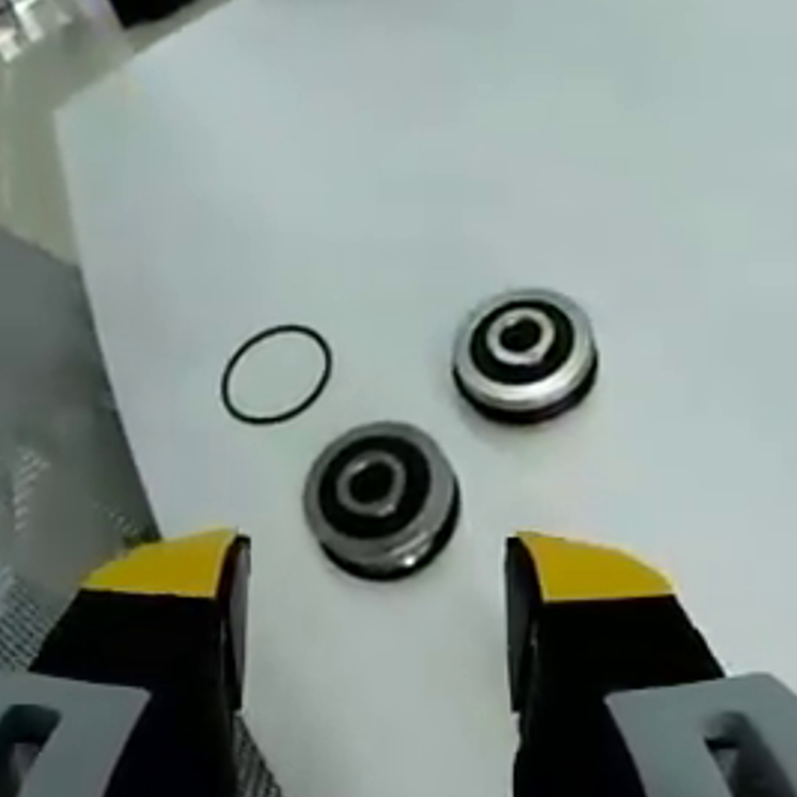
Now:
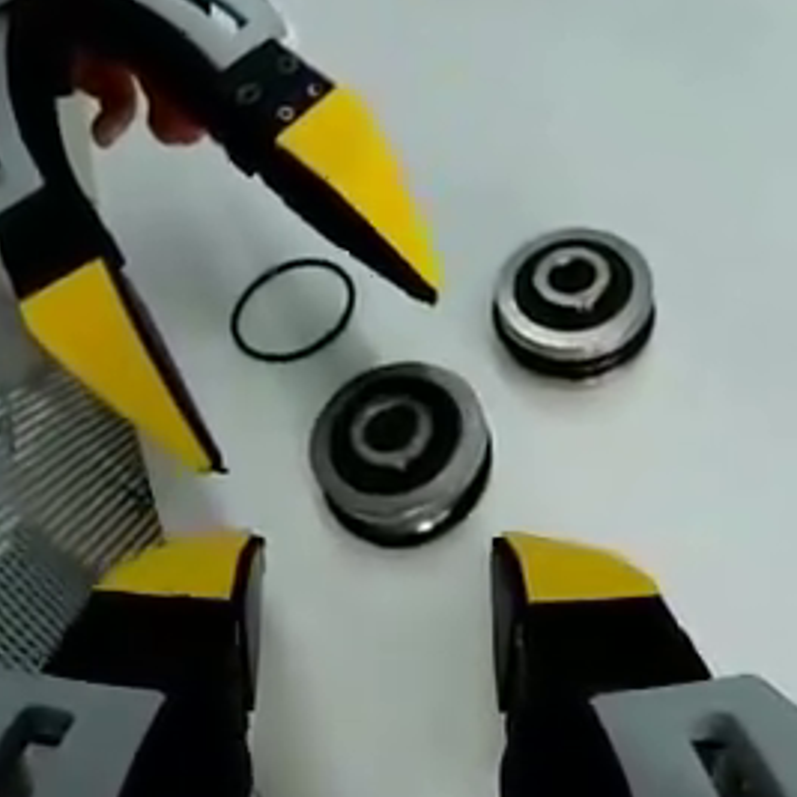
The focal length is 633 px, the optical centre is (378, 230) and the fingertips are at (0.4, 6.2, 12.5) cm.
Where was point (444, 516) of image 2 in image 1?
[424, 551]
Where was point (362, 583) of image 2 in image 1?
[357, 613]
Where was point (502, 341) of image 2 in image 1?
[464, 397]
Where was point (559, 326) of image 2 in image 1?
[512, 381]
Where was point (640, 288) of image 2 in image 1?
[582, 339]
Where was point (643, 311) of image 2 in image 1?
[586, 360]
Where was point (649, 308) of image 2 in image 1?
[592, 356]
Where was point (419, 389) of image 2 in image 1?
[392, 446]
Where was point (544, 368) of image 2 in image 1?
[503, 417]
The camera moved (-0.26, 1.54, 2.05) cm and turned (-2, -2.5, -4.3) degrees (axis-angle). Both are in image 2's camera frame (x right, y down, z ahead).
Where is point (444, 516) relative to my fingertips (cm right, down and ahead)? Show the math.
Match in image 1: (424, 551)
Lens distortion: too large to triangulate
Depth by eye ≈ 13.0 cm
Right of the camera ≈ 1.5 cm
Down from the camera ≈ 6.3 cm
Offset = (right, down, depth) − fingertips = (1.5, 6.3, 13.0) − (0.4, 6.2, 12.5) = (1.1, 0.1, 0.5) cm
Between the fingers? yes
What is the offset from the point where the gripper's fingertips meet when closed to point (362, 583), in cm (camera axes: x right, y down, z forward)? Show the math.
Match in image 1: (357, 613)
Lens distortion: too large to triangulate
Depth by eye ≈ 13.2 cm
Right of the camera ≈ -0.4 cm
Down from the camera ≈ 8.3 cm
Offset = (right, down, depth) − fingertips = (-0.4, 8.3, 13.2) − (0.4, 6.2, 12.5) = (-0.8, 2.1, 0.7) cm
Between the fingers? no
